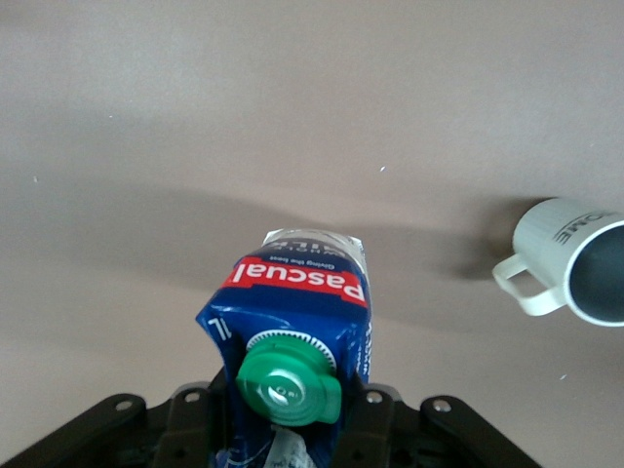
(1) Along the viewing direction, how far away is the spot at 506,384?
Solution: 40.3 centimetres
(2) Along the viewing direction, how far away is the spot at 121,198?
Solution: 37.3 centimetres
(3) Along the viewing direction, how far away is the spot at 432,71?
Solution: 32.2 centimetres
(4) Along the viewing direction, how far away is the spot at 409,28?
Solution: 31.4 centimetres
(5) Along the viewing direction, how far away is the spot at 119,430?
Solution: 10.0 centimetres
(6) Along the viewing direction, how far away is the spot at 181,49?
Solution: 33.0 centimetres
